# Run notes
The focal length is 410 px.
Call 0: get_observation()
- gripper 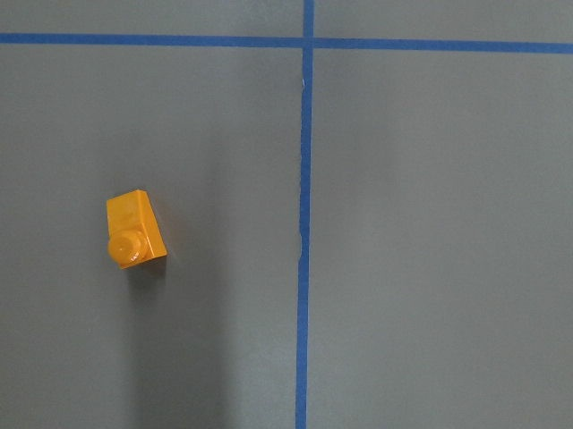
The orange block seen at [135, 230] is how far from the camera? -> roughly 34.9 cm
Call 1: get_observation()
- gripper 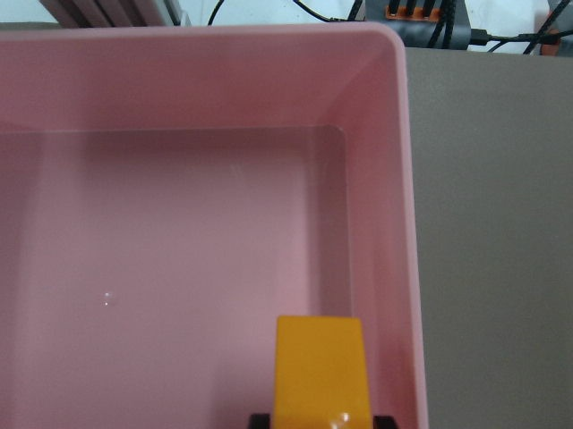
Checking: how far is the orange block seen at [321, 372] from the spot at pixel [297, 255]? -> roughly 12.5 cm
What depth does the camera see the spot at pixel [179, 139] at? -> roughly 27.3 cm
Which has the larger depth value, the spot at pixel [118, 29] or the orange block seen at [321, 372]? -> the spot at pixel [118, 29]
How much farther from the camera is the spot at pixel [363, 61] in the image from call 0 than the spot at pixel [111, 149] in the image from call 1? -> 12.2 cm
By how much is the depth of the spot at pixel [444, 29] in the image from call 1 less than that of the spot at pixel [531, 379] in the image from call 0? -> 6.6 cm
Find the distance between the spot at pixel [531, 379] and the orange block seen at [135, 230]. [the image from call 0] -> roughly 38.7 cm
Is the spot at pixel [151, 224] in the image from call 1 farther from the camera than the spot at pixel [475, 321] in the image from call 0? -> no
